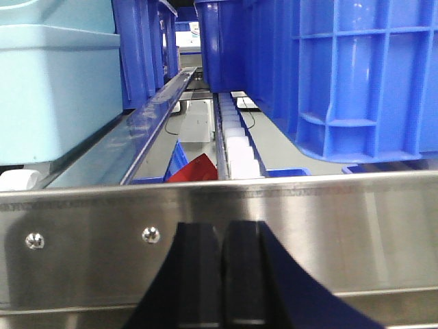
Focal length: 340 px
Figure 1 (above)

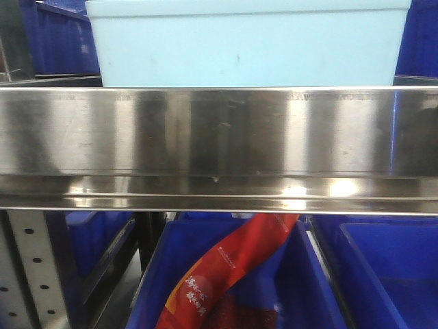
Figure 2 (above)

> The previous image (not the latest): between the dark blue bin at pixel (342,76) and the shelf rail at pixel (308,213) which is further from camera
the dark blue bin
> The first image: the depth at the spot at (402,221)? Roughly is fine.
19 cm
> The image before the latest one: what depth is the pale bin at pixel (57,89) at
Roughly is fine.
27 cm
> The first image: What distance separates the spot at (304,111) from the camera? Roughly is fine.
25 cm
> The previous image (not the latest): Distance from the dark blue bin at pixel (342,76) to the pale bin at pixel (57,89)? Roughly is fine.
21 cm
